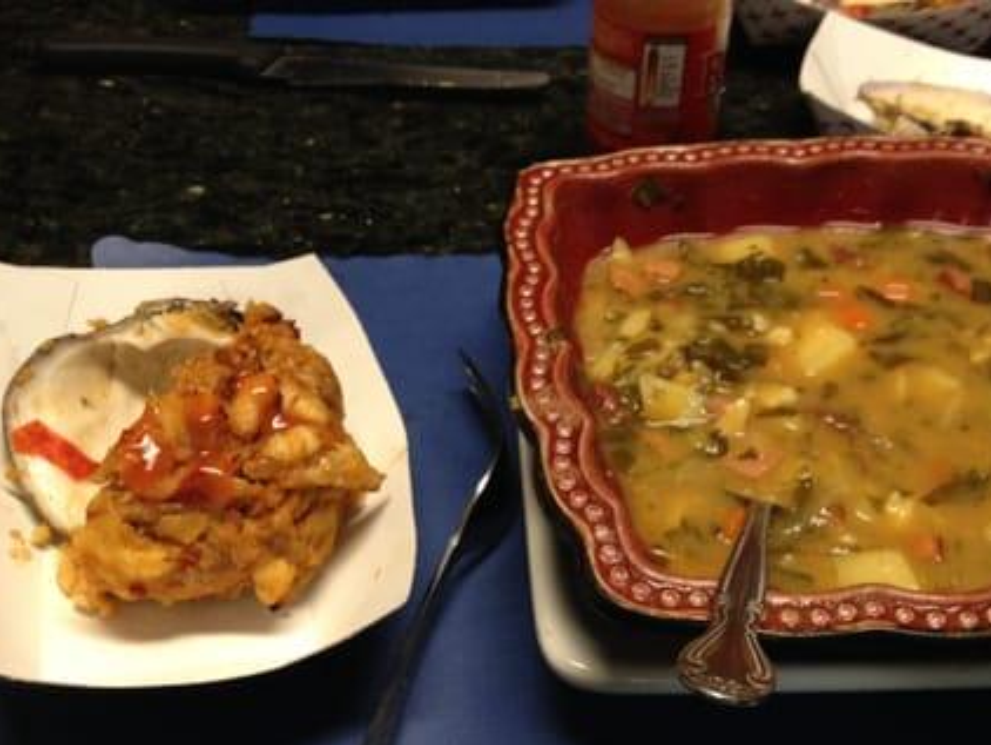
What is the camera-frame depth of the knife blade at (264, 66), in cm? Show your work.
Edges: (37, 49), (545, 85)
Physical size across the view ≈ 25.1 cm
Size in pixels = √((545 − 37)² + (85 − 49)²) = 509 px
Focal length ≈ 1420 px
Distance from the camera = focal length × physical size / size in pixels = 1420 × 25.1 / 509 = 70.0 cm
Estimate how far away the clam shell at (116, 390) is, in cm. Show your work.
Edges: (231, 301), (48, 529)
Physical size across the view ≈ 9.8 cm
Size in pixels = √((231 − 48)² + (529 − 301)²) = 292 px
Distance from the camera = focal length × physical size / size in pixels = 1420 × 9.8 / 292 = 47.7 cm
